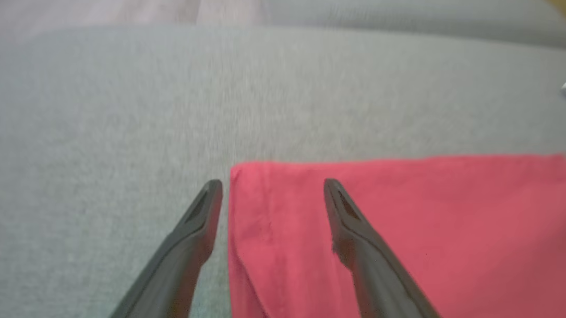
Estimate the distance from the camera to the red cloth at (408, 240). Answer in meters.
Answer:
0.121
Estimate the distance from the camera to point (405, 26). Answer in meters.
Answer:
0.416
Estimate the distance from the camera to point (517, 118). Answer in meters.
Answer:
0.187
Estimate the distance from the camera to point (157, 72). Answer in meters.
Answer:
0.189
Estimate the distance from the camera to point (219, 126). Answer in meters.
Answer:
0.157
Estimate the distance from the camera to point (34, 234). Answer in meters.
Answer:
0.108
